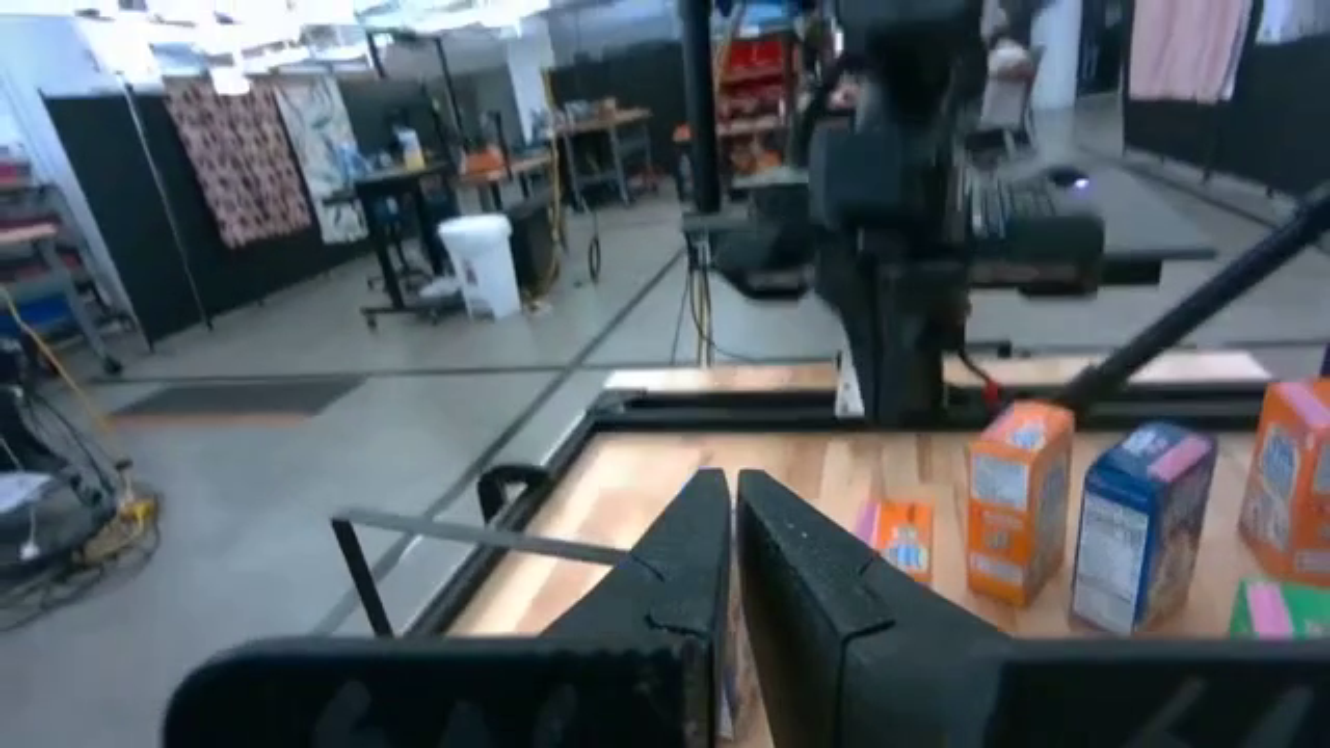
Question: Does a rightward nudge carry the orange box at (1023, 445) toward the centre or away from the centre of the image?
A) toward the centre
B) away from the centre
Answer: B

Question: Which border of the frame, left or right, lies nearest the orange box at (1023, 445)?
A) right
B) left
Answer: A

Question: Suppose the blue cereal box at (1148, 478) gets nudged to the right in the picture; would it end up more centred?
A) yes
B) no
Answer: B

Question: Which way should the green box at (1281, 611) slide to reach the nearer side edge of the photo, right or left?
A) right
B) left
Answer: A

